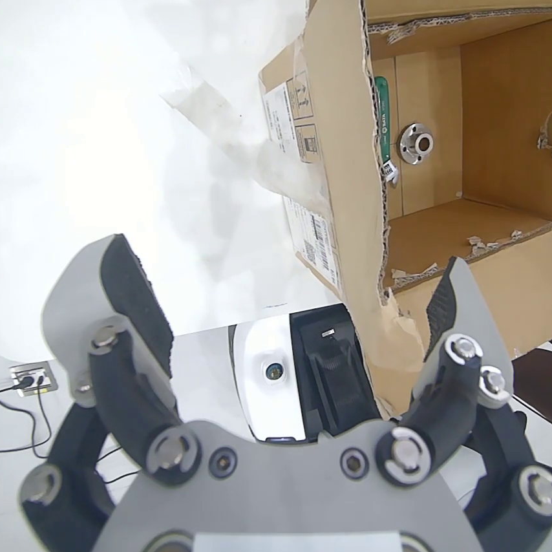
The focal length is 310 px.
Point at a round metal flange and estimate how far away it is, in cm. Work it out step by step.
Pixel: (416, 143)
Edges: (401, 156), (427, 130)
Size in the image = sqrt((427 - 401)**2 + (156 - 130)**2) = 37 px
True size ~ 5.0 cm
Distance = focal length * true size / size in the image = 310 * 5.0 / 37 = 41.9 cm
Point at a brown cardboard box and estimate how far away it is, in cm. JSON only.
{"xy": [551, 108], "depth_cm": 34.1}
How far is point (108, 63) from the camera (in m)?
0.306
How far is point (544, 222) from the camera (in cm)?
37.8
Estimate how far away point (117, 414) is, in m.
0.066
